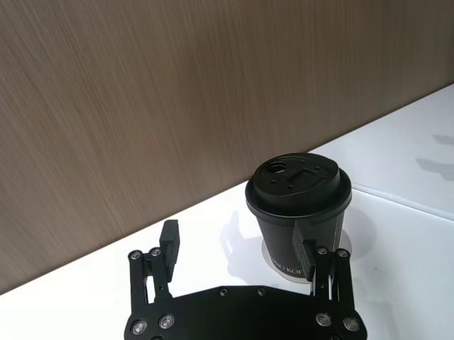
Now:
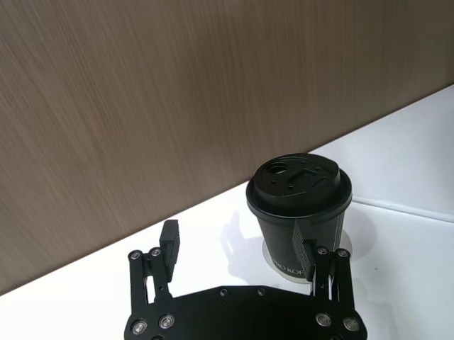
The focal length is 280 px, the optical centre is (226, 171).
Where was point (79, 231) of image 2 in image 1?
[78, 230]
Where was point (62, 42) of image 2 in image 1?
[60, 41]
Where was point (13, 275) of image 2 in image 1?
[12, 275]
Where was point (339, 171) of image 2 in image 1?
[339, 171]
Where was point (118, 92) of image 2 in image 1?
[117, 91]
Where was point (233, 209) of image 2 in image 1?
[233, 209]
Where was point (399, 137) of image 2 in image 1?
[398, 136]
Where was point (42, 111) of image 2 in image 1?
[40, 110]
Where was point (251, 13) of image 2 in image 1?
[250, 12]
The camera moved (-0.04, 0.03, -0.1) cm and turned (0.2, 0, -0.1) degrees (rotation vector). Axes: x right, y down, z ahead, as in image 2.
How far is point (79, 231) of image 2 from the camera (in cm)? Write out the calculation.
Match in image 1: (78, 230)
Lens distortion: small
Without the rotation = (78, 230) rotated by (-0.2, 0, 0.1) degrees = (78, 231)
Disparity in x = 78 - 79 = -1 px, too small to triangulate
Estimated depth ≈ 35.3 cm
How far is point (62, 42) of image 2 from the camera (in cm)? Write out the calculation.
Match in image 1: (60, 41)
Lens distortion: small
Without the rotation = (60, 41) rotated by (-0.2, 0, 0.1) degrees = (60, 42)
Disparity in x = 60 - 62 = -2 px, too small to triangulate
Estimated depth ≈ 27.2 cm
